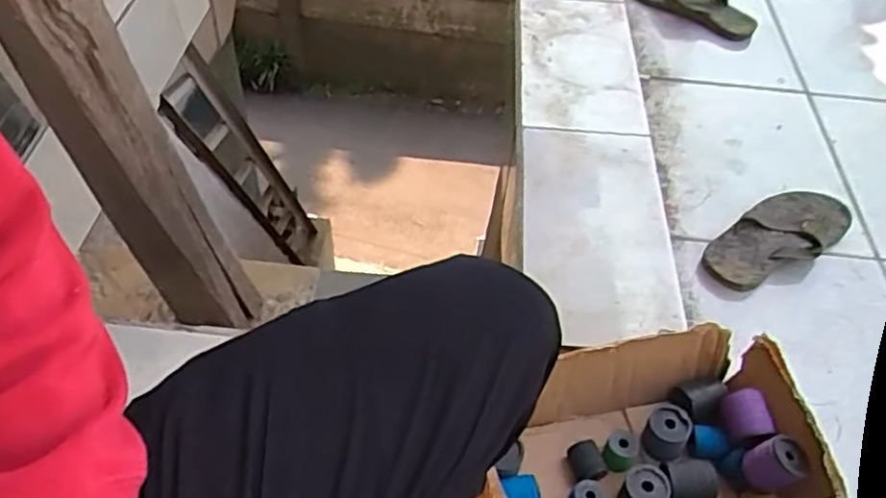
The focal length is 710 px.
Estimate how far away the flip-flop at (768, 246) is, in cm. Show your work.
Endpoints: (705, 270), (842, 202)
True span ≈ 22.0 cm
Span in the image = √((842 − 705)² + (270 − 202)²) = 153 px
Distance from the camera = focal length × true span ÷ span in the image = 710 × 22.0 ÷ 153 = 102.1 cm
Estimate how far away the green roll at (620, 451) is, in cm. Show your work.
Endpoints: (619, 429), (619, 472)
True span ≈ 4.7 cm
Span in the image = 472 − 429 = 43 px
Distance from the camera = focal length × true span ÷ span in the image = 710 × 4.7 ÷ 43 = 77.6 cm
